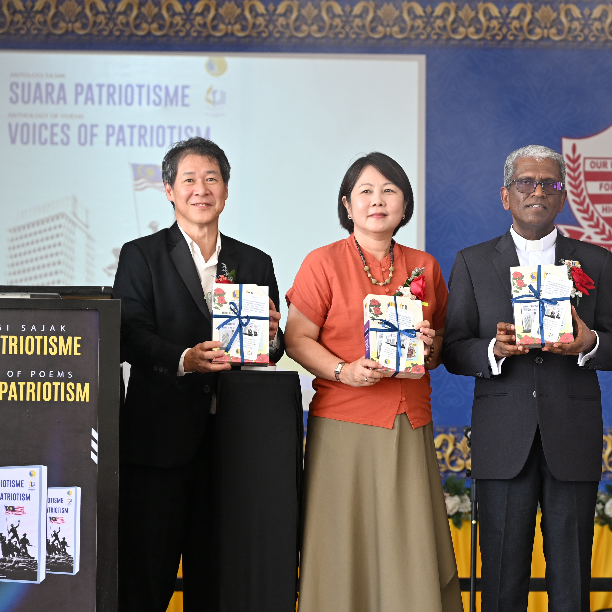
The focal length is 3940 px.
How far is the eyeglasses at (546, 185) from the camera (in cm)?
1055.0
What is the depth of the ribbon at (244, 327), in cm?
1055.0
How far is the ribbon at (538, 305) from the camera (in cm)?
1056.0
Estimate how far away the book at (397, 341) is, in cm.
1056.0
